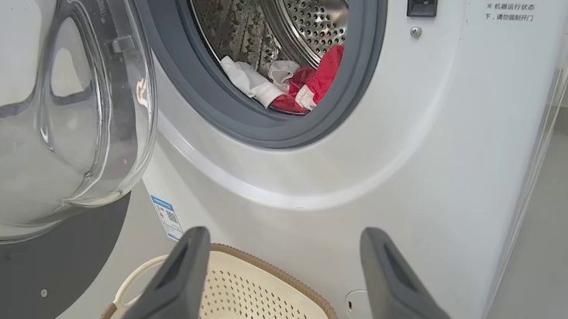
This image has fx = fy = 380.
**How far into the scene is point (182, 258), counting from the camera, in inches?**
3.6 in.

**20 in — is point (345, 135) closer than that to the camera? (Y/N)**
Y.

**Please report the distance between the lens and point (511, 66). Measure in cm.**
27.6 cm.

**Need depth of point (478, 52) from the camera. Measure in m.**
0.284 m.

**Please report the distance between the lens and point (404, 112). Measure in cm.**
35.9 cm.

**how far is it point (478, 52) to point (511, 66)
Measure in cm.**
2.4 cm.

